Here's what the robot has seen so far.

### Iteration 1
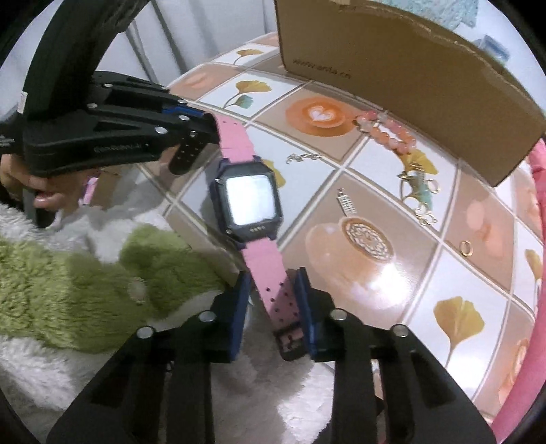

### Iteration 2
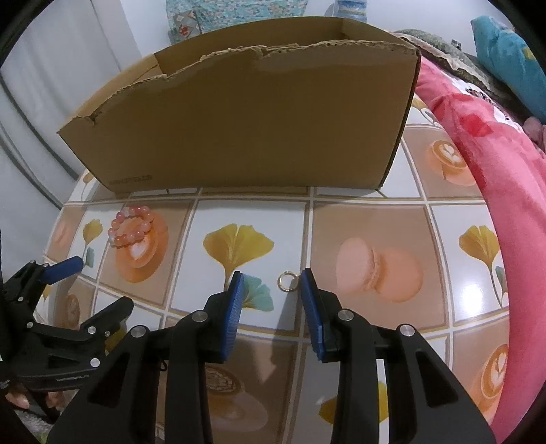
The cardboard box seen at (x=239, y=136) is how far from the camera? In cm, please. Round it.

12 centimetres

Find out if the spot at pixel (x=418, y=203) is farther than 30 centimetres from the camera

No

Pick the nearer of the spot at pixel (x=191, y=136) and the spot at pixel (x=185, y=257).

The spot at pixel (x=191, y=136)

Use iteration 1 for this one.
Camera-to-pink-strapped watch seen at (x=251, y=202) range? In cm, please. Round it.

13 centimetres

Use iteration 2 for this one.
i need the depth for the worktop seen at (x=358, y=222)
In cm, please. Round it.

14 centimetres

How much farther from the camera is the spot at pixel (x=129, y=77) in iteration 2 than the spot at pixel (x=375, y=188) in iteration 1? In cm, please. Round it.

4 centimetres

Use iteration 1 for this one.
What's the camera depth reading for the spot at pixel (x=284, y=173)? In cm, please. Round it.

16 centimetres

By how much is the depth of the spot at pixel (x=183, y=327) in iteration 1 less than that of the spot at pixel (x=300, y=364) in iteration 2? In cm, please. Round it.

3 centimetres

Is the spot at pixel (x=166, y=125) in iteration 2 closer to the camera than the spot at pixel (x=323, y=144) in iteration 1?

Yes

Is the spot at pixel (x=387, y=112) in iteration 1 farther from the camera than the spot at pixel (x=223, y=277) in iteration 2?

Yes

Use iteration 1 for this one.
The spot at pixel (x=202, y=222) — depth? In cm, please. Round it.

16 centimetres

